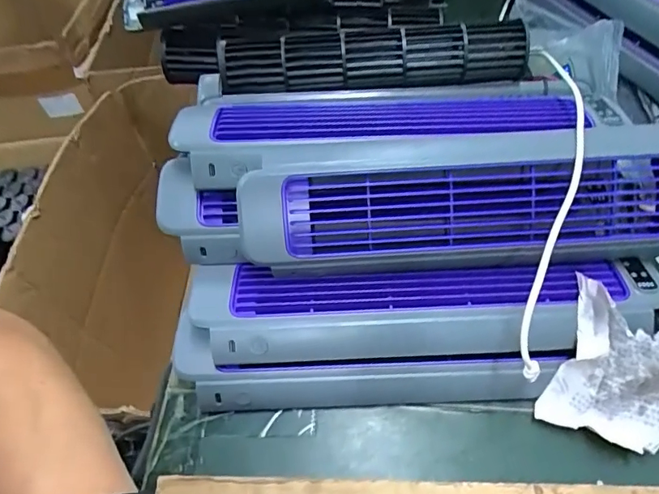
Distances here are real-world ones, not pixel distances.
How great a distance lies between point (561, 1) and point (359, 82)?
1.105 ft

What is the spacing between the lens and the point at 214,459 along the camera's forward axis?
305 mm

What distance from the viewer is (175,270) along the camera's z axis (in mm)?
1081

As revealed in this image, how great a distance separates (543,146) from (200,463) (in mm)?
287

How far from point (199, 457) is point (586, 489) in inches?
9.27

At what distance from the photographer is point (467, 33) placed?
0.348 metres

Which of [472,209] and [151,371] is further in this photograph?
[151,371]

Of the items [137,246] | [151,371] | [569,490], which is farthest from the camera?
[151,371]

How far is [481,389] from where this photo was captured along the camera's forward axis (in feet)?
1.022

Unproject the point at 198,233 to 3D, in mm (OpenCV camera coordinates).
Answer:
(-84, -9, 312)

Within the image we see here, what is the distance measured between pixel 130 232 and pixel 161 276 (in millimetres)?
128

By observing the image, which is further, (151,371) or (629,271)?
(151,371)

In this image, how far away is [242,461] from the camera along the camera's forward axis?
0.302m

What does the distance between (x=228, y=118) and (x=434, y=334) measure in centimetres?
21.3

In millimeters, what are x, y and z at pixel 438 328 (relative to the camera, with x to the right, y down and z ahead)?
(67, 50, 296)

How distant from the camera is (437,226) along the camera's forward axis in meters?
0.288

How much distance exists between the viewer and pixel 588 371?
0.970 feet

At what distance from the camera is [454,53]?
34.4 cm

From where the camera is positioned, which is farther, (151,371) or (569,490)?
(151,371)

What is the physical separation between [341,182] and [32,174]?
3.170 feet

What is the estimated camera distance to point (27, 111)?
1.115 m

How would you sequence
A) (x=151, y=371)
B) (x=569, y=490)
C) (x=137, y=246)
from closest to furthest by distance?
1. (x=569, y=490)
2. (x=137, y=246)
3. (x=151, y=371)

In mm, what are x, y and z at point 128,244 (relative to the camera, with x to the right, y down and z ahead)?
(-426, -6, 1039)
